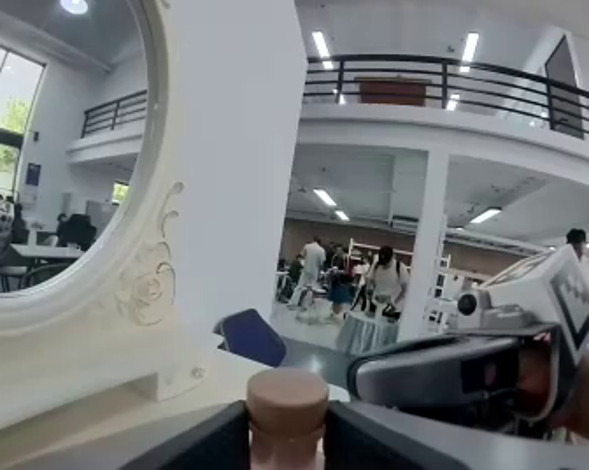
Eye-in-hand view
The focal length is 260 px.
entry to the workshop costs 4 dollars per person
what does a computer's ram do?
holds data for short-term use
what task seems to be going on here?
maybe handling a small item with a brown top
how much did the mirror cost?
can't tell the mirror's price from a photo.
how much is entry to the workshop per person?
4 dollars
Please tell me the depth of the brownish cap seen at <288, 402> as seen from the camera.
Roughly 0.09 meters
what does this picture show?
it's a view from a gripper near an ornate white mirror, in a big bright room with people in the background and a railed balcony above.
Who is nearer to the camera, point <391, 330> or point <412, 388>?
Point <412, 388>
Tell me the distance between the camera and point <482, 253>.
Roughly 4.67 meters
